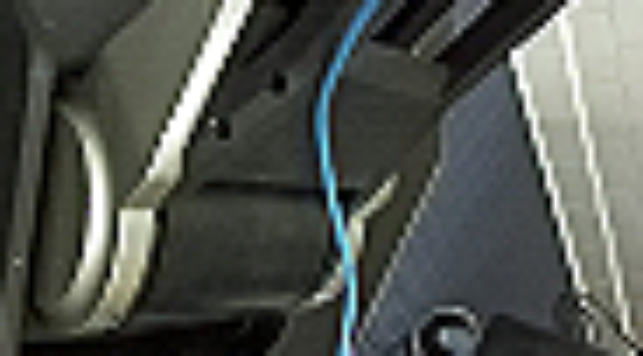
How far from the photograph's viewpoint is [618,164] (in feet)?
4.575

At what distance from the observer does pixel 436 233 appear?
1.250 meters

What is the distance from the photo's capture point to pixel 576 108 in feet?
4.373

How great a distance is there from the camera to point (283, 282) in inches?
13.95

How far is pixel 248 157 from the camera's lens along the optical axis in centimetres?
27.7

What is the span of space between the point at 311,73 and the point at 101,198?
0.109 m

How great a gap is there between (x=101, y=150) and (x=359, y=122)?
0.391 feet

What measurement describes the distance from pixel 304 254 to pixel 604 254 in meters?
1.509

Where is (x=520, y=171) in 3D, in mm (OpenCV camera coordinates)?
(434, -13, 1450)

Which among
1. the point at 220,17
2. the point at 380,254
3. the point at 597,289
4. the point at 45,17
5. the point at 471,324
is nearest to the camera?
the point at 220,17

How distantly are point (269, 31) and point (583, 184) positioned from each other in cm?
138.0

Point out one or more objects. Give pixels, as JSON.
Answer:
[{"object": "blue cable", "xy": [338, 233]}]

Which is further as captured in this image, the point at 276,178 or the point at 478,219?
the point at 478,219

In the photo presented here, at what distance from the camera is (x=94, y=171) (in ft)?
0.905

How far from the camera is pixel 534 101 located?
1.369m

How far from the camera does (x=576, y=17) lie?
1.168 metres

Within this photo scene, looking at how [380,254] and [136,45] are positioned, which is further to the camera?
[380,254]

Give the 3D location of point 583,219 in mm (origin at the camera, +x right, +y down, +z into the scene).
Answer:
(629, 105, 1598)
